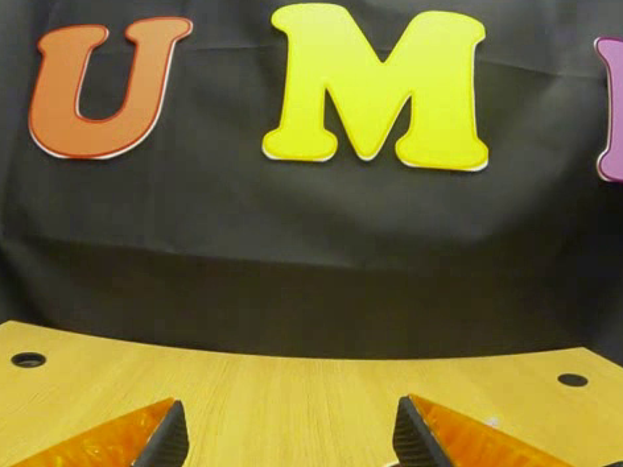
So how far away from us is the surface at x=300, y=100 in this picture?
60 centimeters or so.
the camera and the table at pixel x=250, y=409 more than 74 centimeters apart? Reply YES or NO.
NO
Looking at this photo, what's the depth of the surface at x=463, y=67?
Maybe 60 centimeters.
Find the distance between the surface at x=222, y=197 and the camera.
Its depth is about 61 centimeters.
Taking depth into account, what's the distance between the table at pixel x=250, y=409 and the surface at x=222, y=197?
That's roughly 34 centimeters.
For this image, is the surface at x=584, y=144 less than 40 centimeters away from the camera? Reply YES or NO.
NO
